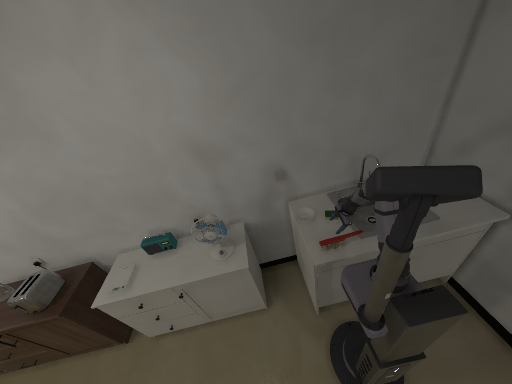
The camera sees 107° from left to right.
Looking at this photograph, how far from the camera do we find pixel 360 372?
3.989 feet

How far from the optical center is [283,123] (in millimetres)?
1257

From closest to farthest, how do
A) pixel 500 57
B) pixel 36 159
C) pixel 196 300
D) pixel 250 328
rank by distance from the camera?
pixel 500 57 → pixel 36 159 → pixel 196 300 → pixel 250 328

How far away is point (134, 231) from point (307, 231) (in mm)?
1447

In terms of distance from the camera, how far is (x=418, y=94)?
1266 millimetres

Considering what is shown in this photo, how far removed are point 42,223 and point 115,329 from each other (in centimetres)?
116.8

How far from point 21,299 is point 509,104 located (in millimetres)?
3301

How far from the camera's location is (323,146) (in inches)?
55.00

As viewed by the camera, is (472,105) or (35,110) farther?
(472,105)

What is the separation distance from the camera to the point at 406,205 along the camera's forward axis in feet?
1.167

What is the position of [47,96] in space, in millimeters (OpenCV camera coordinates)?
(-1108, -507, 1002)

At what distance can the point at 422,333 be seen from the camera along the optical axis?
25.67 inches

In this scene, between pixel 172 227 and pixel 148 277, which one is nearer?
pixel 148 277

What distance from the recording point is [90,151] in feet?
3.917

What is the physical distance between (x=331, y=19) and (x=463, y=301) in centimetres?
232.9

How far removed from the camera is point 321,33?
1.004m

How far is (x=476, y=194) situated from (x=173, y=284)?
158.3 centimetres

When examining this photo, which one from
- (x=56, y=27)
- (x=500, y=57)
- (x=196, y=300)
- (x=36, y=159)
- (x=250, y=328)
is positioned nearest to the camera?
(x=56, y=27)

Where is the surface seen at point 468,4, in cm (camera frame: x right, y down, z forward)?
(114.7, -101.2, 101.7)

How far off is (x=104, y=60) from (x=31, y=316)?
6.308 ft

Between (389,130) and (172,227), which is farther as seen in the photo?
(172,227)

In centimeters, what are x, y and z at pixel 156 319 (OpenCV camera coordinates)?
(-83.2, 106.7, 157.7)

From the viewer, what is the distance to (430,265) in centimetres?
145.9
